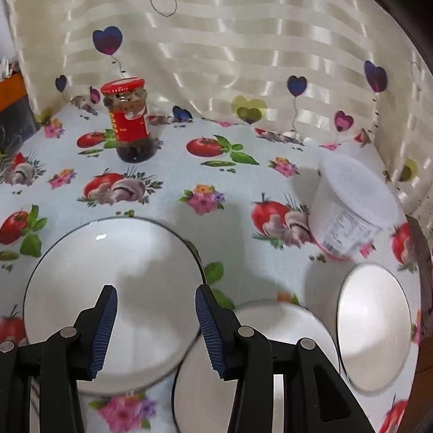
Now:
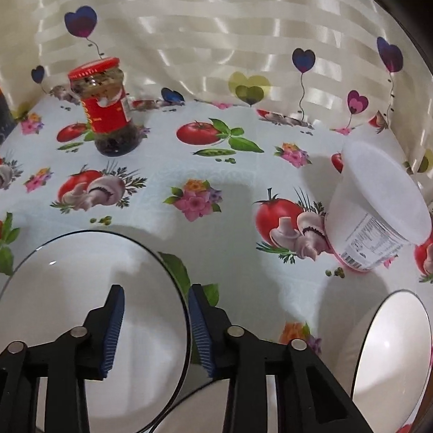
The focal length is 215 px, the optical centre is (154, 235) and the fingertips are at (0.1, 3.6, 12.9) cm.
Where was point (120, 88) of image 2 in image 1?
[144, 105]
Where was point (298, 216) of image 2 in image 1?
[286, 214]
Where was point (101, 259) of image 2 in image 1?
[129, 243]
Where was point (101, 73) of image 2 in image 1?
[131, 91]
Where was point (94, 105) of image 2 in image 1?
[122, 117]
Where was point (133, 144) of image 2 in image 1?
[150, 153]
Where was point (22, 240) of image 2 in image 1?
[50, 228]
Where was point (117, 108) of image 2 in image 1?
[140, 122]
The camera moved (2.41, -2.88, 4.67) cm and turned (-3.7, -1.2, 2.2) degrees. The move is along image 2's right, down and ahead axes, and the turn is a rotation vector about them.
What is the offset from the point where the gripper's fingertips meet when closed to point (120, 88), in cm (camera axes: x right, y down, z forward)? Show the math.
Match in image 1: (144, 105)
Lens distortion: too large to triangulate
Depth ≈ 21.6 cm
Right of the camera ≈ -4.1 cm
Down from the camera ≈ -17.8 cm
Offset = (right, down, depth) - fingertips = (-4.1, -17.8, 21.6) - (0.1, 3.6, 12.9) = (-4.2, -21.4, 8.7) cm
Would the fingertips close on that exact spot? no
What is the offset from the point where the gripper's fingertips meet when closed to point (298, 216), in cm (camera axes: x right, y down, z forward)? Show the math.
Match in image 1: (286, 214)
Lens distortion: noticeable, but triangulation still works here
Without the rotation = (286, 214) rotated by (3.7, 1.2, -2.2) degrees = (292, 194)
Parallax in y = 194 - 216 = -22 px
Pixels from centre = 194 - 235 = -41 px
Depth = (focal length × move down - pixels from centre × move ahead) / parallax = (215 × (-2.88) - (-41) × 4.67) / (-22) = (-619.2 - (-191.47)) / (-22) = -427.73 / (-22) = 19.4 cm
Right of the camera ≈ 15.5 cm
Down from the camera ≈ -2.1 cm
Offset = (right, down, depth) - fingertips = (15.5, -2.1, 19.4) - (0.1, 3.6, 12.9) = (15.4, -5.7, 6.5) cm
Would the fingertips close on that exact spot? no
